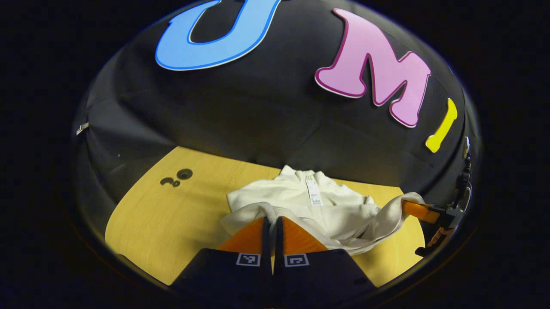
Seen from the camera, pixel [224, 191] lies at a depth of 349 millimetres.
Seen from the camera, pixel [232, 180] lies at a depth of 391 millimetres.
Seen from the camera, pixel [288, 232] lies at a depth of 102 millimetres.
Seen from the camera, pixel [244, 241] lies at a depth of 85 millimetres.
